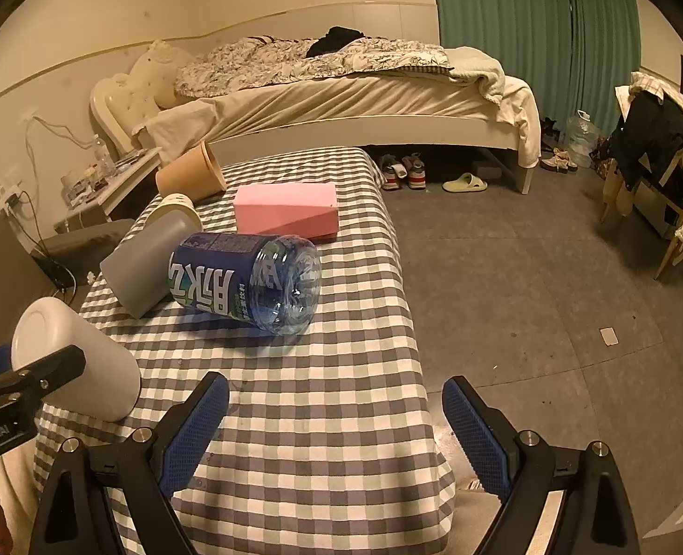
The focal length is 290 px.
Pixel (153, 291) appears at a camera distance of 0.227 m.
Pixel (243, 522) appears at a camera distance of 0.117 m.
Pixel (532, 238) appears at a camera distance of 1.032 m.
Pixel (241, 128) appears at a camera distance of 1.104 m.
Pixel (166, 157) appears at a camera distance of 1.115 m.
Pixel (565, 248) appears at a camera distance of 0.972 m.
